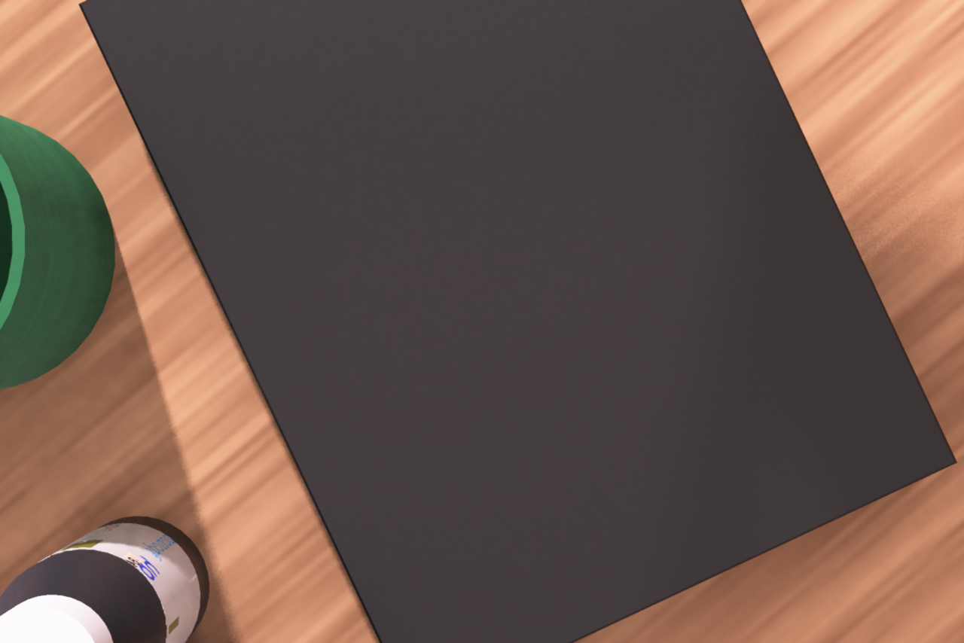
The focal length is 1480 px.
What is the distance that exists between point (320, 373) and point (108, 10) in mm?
116

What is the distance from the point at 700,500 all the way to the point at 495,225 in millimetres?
95

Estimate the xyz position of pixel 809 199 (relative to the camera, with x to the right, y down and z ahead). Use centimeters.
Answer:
(9.1, -3.4, 41.0)

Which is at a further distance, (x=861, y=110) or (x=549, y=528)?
(x=861, y=110)

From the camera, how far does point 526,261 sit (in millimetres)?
411

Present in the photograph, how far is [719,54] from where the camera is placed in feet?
1.345

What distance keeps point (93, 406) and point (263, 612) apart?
0.080m

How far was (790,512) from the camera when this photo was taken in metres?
0.411

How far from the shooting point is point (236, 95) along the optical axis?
1.345ft

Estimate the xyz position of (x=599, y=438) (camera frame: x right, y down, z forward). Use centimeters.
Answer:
(3.2, 3.2, 41.1)

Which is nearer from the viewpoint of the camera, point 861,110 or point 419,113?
point 419,113

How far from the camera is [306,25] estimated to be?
0.410 metres

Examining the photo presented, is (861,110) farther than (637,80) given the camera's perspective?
Yes

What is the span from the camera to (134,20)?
1.345 feet

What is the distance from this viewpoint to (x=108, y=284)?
0.437 metres

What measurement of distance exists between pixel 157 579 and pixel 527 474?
4.07 inches

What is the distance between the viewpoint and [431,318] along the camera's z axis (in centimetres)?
41.1

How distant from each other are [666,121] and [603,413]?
0.083 meters

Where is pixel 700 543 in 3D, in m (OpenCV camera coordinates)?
(0.061, 0.062, 0.411)

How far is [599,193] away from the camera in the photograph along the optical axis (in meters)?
0.410

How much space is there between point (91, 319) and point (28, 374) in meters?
0.024
